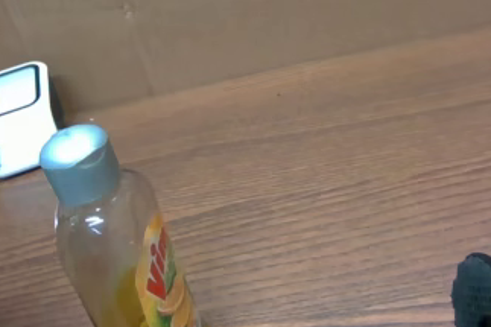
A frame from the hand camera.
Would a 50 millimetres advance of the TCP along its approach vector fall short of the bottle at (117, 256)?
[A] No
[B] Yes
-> B
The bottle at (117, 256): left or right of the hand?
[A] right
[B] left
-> B
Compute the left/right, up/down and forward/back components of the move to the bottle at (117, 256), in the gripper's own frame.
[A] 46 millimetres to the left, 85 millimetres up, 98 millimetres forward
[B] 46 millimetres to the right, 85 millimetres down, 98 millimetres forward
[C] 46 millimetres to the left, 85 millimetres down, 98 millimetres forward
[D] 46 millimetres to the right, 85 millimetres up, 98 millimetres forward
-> C
